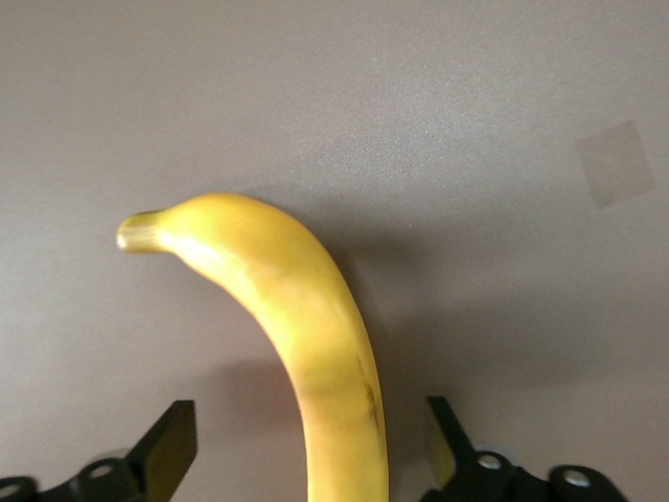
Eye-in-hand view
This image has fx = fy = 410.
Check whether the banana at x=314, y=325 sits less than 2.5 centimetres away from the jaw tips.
No.
